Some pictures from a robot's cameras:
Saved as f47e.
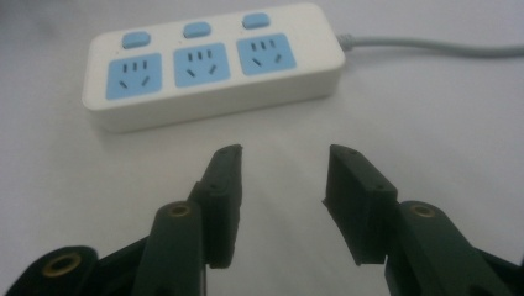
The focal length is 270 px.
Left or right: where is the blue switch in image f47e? left
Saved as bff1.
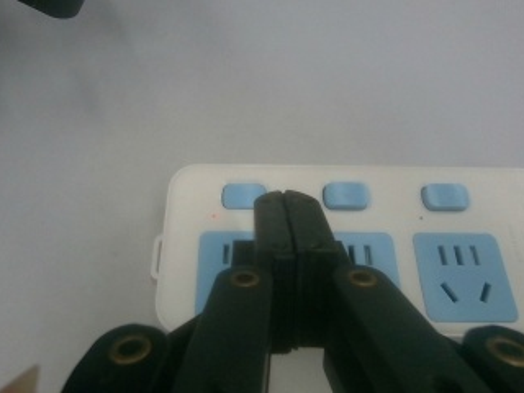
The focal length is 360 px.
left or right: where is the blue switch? right
